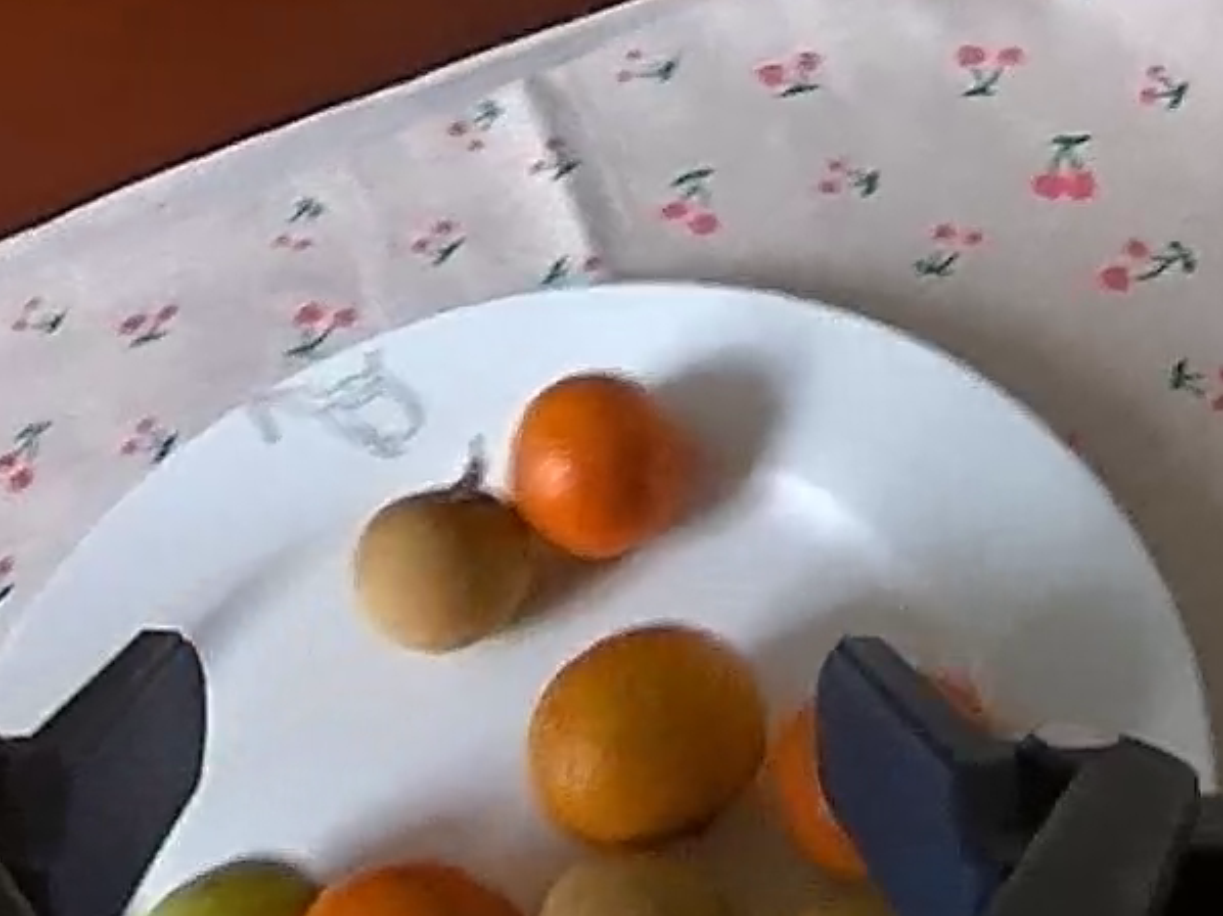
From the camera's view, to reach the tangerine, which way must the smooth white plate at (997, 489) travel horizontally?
left

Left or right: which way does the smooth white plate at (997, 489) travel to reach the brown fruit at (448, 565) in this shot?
left

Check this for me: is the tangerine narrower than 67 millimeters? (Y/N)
Y

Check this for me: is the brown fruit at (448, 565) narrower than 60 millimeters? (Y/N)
Y

